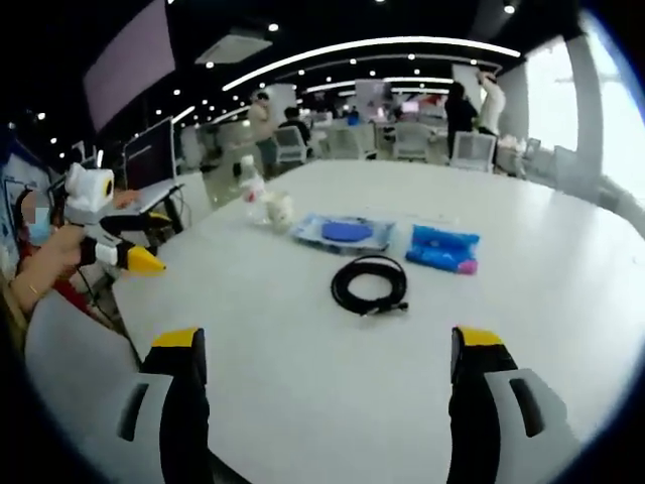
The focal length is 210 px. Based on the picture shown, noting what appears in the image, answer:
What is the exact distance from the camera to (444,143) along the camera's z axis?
2346 mm

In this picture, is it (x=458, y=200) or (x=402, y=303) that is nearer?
(x=402, y=303)

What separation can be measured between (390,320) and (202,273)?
1.171 feet

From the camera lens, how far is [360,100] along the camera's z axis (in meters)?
2.747

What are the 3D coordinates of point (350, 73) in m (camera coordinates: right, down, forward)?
(0.627, -4.359, 4.402)

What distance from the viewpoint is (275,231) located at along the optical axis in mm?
492

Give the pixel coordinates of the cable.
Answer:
[370, 284]

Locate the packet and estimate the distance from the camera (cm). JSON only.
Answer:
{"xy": [441, 248], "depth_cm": 32.7}

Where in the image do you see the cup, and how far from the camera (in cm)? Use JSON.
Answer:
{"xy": [280, 210], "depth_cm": 45.5}

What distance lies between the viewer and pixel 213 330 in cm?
25.7

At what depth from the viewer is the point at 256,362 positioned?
214mm

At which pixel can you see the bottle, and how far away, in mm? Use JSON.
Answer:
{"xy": [250, 187], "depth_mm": 482}

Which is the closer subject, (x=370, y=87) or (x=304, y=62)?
(x=370, y=87)

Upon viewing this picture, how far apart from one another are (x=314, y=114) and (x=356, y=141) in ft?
4.494

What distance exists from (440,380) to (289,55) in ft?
16.760

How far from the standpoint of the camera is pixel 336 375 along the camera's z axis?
0.194m

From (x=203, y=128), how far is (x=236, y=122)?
34.05 inches

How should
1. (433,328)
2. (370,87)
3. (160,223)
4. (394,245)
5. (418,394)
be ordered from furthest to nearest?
(370,87) → (394,245) → (160,223) → (433,328) → (418,394)

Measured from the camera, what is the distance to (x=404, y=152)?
8.928 feet

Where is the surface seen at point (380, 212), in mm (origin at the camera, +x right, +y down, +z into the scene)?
(133, -63, 512)

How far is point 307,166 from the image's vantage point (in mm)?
1081
